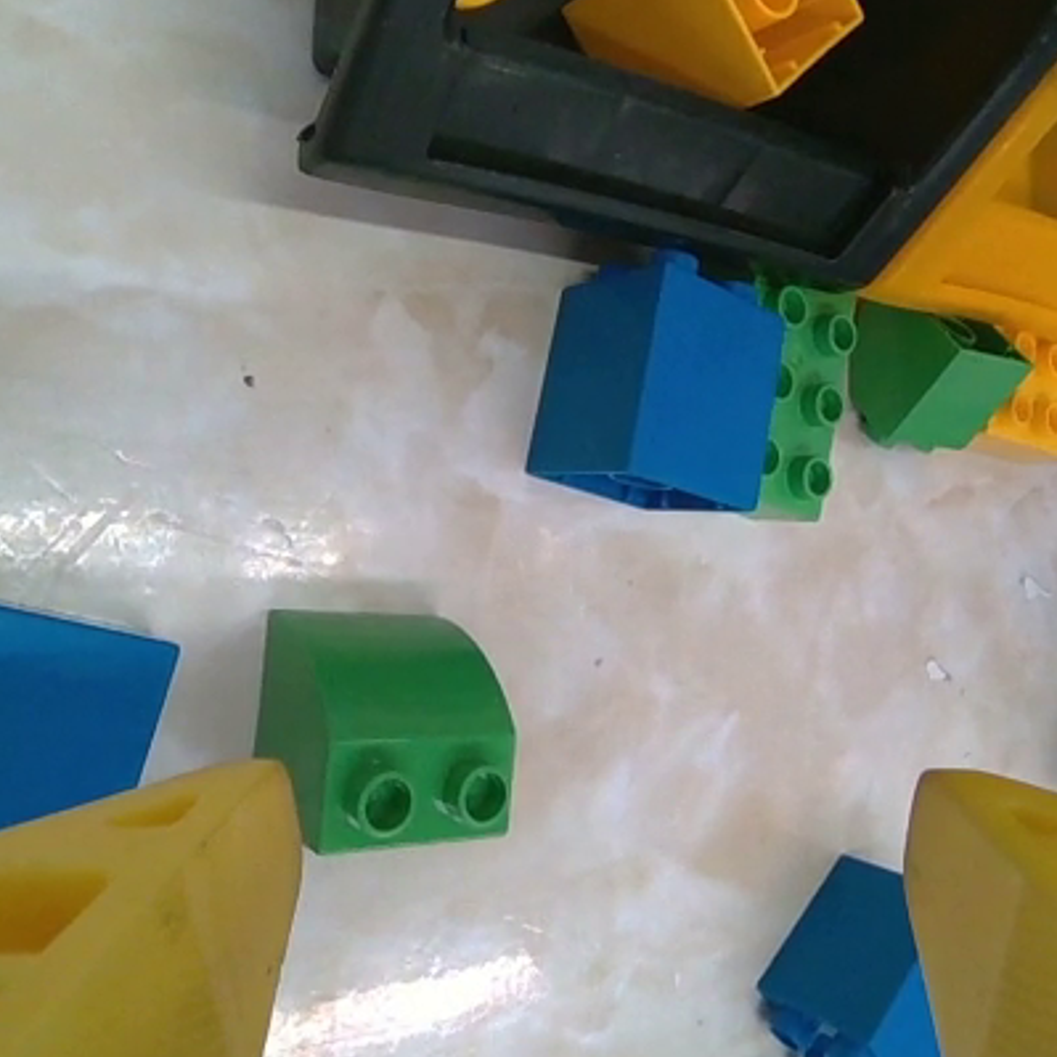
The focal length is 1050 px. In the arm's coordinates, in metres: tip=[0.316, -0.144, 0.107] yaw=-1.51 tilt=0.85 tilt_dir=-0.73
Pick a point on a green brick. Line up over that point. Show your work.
Green brick: at (385, 713)
Where the gripper would land: (271, 709)
Offset right in the picture ≈ 0.013 m
Offset up in the picture ≈ -0.001 m
Picture right, in the arm's axes = (cos(yaw), sin(yaw)) = (cos(-1.51), sin(-1.51)) = (0.061, -0.998)
Picture up, in the arm's axes = (-sin(yaw), cos(yaw)) = (0.998, 0.061)
Move = offset right × picture right + offset up × picture up = 0.013 × (0.061, -0.998) + (-0.001) × (0.998, 0.061) = (0.000, -0.013) m
New position = tip + move = (0.316, -0.144) + (0.000, -0.013) = (0.316, -0.157) m
Length of the move = √(0.000² + (-0.013)²) = 0.013 m
Lined up before the move (within 0.02 m)? 0.013 < 0.02, so yes
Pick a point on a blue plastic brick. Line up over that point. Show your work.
Blue plastic brick: at (668, 356)
Where the gripper would land: (271, 709)
Offset right in the picture ≈ 0.062 m
Offset up in the picture ≈ 0.057 m
Picture right, in the arm's axes = (cos(yaw), sin(yaw)) = (cos(-1.51), sin(-1.51)) = (0.061, -0.998)
Picture up, in the arm's axes = (-sin(yaw), cos(yaw)) = (0.998, 0.061)
Move = offset right × picture right + offset up × picture up = 0.062 × (0.061, -0.998) + 0.057 × (0.998, 0.061) = (0.061, -0.058) m
New position = tip + move = (0.316, -0.144) + (0.061, -0.058) = (0.377, -0.202) m
Length of the move = √(0.061² + (-0.058)²) = 0.084 m
Lined up before the move (within 0.02 m)? 0.084 ≥ 0.02, so no
